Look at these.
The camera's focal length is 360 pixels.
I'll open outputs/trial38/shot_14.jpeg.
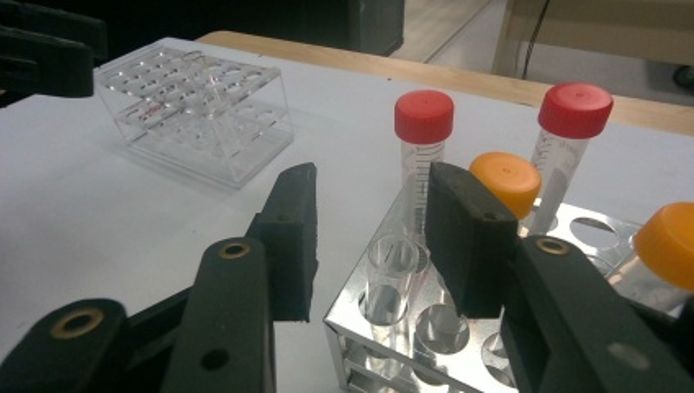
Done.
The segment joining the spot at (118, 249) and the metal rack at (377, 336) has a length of 22.1 cm.
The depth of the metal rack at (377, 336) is 12.9 cm.
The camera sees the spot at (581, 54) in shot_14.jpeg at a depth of 202.8 cm.
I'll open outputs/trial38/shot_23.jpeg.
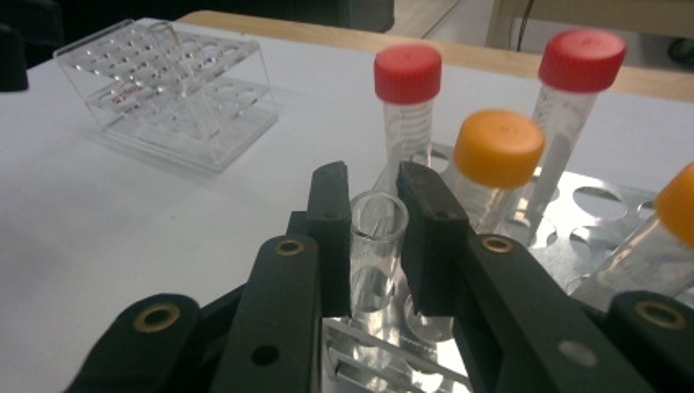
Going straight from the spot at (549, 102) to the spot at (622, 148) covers 21.1 cm.
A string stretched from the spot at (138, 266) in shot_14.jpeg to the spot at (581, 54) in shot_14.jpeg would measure 248.0 cm.
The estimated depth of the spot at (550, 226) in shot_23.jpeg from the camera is 13.4 cm.
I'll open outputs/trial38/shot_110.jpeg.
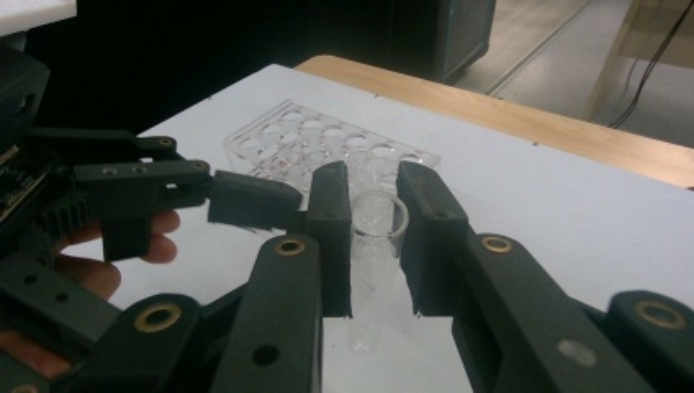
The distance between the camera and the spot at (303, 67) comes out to 59.4 cm.
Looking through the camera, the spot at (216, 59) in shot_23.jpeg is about 26.4 cm away.
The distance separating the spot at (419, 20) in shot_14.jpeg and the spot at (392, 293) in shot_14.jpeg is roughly 286.6 cm.
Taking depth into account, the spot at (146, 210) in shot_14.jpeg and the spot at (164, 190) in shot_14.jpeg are 2.4 cm apart.
